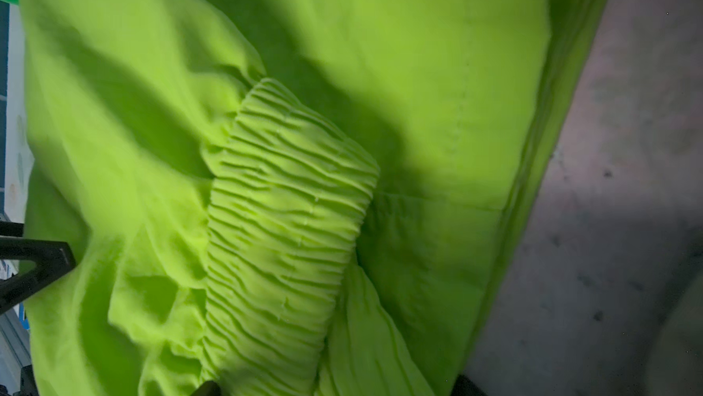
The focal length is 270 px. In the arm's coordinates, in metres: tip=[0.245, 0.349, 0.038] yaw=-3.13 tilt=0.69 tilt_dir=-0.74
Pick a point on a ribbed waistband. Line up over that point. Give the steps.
Ribbed waistband: at (285, 236)
Spot straight below the gripper: (327, 389)
Error right in the picture ≈ -0.002 m
Error up in the picture ≈ 0.051 m
Picture right, in the arm's axes = (cos(yaw), sin(yaw)) = (cos(-3.13), sin(-3.13)) = (-1.000, -0.012)
Picture up, in the arm's axes = (-sin(yaw), cos(yaw)) = (0.012, -1.000)
Move = error right × picture right + error up × picture up = -0.002 × (-1.000, -0.012) + 0.051 × (0.012, -1.000) = (0.003, -0.051) m
New position = tip + move = (0.245, 0.349) + (0.003, -0.051) = (0.248, 0.298) m
Length of the move = √(0.003² + (-0.051)²) = 0.051 m
Lined up before moving (within 0.02 m)? 0.051 ≥ 0.02, so no
